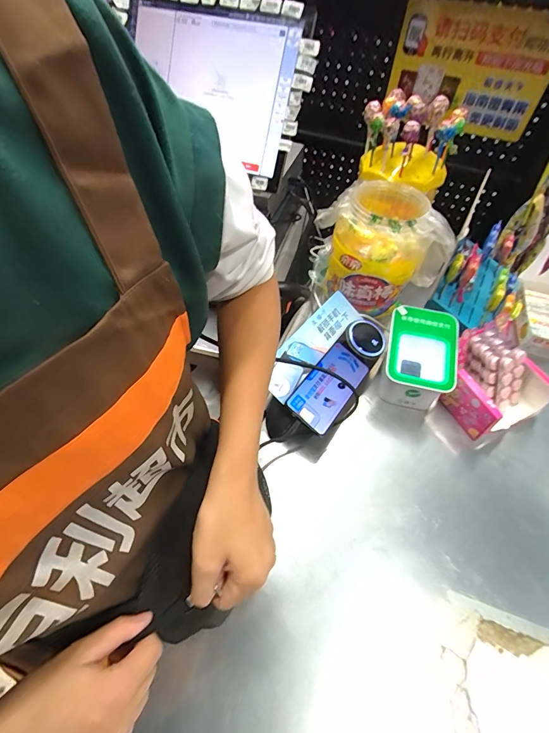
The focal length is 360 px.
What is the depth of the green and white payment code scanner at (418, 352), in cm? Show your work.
Opposite edges: (418, 307), (418, 410)
Actual span ≈ 17.0 cm
Span in pixels = 410 − 307 = 103 px
Distance = focal length × actual span ÷ span in pixels = 360 × 17.0 ÷ 103 = 59.4 cm
